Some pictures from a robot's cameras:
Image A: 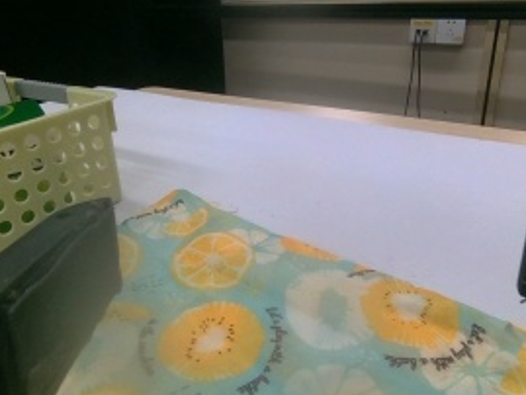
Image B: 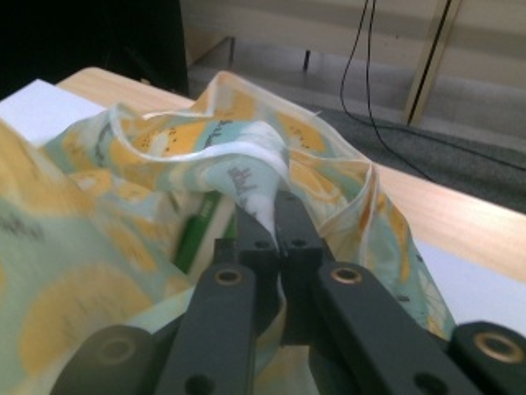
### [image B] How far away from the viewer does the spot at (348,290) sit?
0.07 m

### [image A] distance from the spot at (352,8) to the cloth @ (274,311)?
1.54 m

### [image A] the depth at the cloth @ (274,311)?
0.22 m

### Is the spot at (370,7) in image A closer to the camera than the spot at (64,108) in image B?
no

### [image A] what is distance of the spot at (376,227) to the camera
0.27 m

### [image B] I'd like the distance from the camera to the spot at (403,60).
1.38 m

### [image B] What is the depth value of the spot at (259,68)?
1.90 m

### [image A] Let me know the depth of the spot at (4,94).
0.36 m

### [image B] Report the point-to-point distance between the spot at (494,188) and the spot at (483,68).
0.41 m

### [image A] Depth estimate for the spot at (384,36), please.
1.49 m

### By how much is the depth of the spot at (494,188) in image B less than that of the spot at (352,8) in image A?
0.21 m

